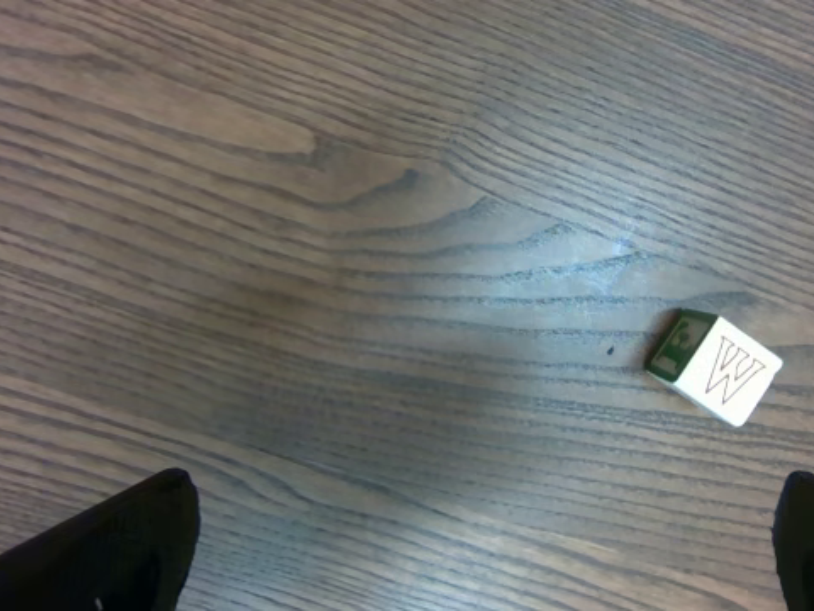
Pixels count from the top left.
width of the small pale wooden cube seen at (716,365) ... 39 millimetres
